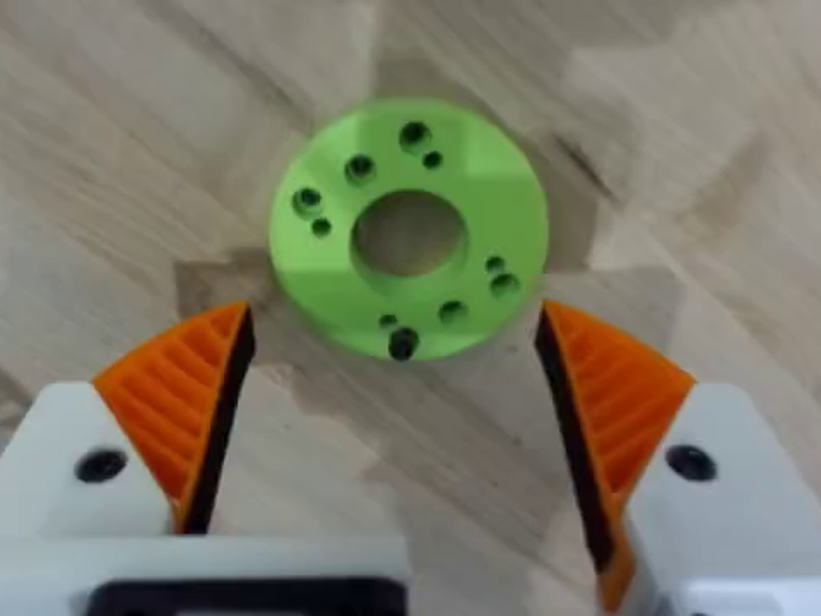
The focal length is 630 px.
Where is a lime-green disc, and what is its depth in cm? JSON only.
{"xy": [411, 144], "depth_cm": 18.5}
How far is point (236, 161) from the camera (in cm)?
20.4
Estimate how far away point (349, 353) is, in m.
0.236
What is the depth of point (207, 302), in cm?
22.7
